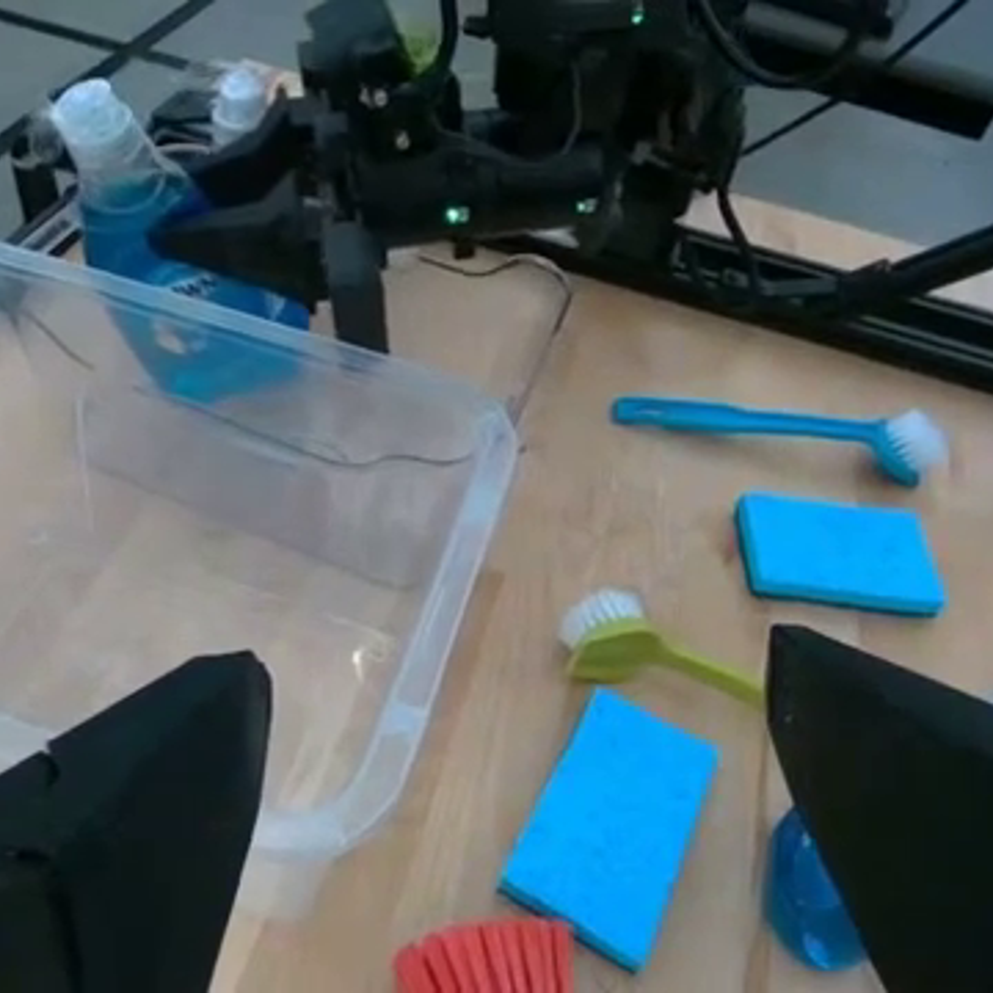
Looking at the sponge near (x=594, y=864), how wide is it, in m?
0.062
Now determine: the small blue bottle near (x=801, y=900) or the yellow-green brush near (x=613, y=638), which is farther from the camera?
yellow-green brush
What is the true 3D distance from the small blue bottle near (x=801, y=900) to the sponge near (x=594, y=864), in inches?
3.3
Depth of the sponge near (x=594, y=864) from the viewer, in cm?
35.9
